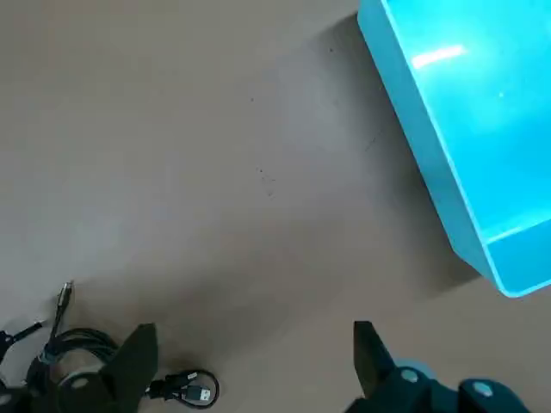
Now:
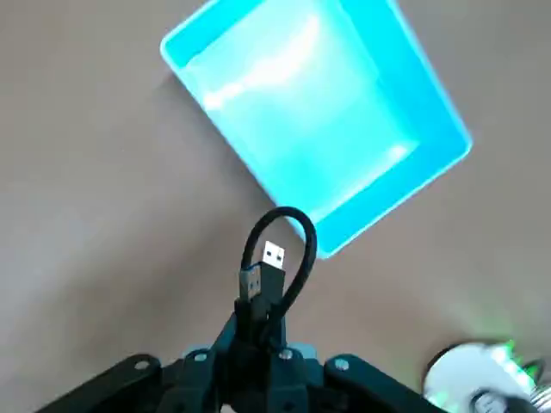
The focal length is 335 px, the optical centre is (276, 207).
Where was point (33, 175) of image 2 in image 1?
[147, 114]
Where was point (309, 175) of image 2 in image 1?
[480, 183]
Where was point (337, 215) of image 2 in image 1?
[511, 244]
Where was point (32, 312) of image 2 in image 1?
[96, 278]
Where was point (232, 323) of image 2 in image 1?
on the gripper
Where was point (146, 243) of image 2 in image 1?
[252, 225]
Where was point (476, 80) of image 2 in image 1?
out of view
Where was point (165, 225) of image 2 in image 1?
[281, 208]
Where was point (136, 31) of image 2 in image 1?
out of view
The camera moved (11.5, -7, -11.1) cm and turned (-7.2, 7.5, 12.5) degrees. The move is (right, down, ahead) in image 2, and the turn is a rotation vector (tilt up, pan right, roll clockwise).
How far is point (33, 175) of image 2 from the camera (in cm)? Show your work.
Same point in image 1: (147, 114)
Lens distortion: small
Without the rotation = (147, 114) rotated by (7.2, -7.5, -12.5) degrees = (63, 98)
Disparity in y = 98 - 175 = -77 px
Pixels from centre = 98 - 207 = -109 px
Depth = (focal length · move down - pixels from centre · move ahead) / disparity = (335 · (-7) - (-109) · (-11.1)) / (-77) = (-2345 - 1209.9) / (-77) = -3554.9 / (-77) = 46.2 cm
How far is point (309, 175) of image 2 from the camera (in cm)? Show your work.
Same point in image 1: (480, 183)
Lens distortion: small
Without the rotation = (480, 183) rotated by (7.2, -7.5, -12.5) degrees = (415, 106)
Disparity in x = 415 - 309 = 106 px
Pixels from centre = 415 - 276 = 139 px
Depth = (focal length · move right - pixels from centre · move ahead) / disparity = (335 · 11.5 - 139 · (-11.1)) / 106 = (3852.5 - (-1542.9)) / 106 = 5395.4 / 106 = 50.9 cm
